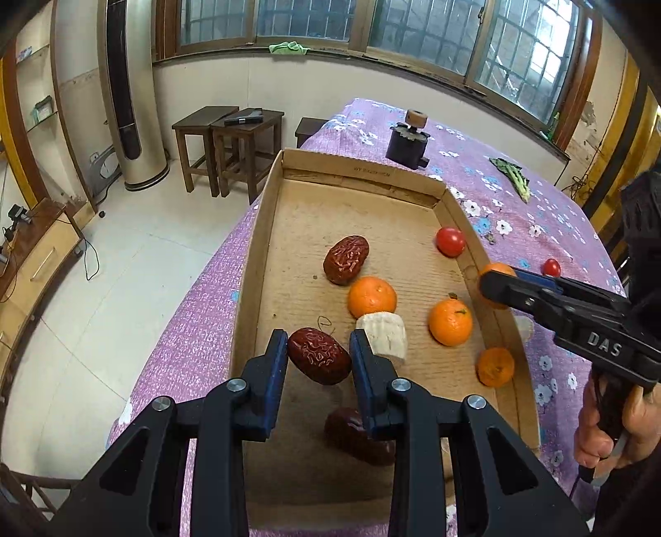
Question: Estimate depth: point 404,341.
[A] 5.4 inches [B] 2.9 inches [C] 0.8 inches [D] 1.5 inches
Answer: [A]

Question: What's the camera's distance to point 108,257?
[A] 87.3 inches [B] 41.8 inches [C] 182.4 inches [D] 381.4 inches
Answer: [B]

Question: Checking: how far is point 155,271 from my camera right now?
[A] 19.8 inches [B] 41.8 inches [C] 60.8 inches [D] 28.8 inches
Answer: [B]

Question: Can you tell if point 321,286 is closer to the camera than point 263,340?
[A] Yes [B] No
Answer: [B]

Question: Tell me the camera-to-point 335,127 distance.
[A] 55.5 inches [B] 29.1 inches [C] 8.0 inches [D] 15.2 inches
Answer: [D]

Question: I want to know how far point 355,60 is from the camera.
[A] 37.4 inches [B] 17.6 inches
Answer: [A]

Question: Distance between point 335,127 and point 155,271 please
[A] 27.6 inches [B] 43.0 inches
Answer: [B]

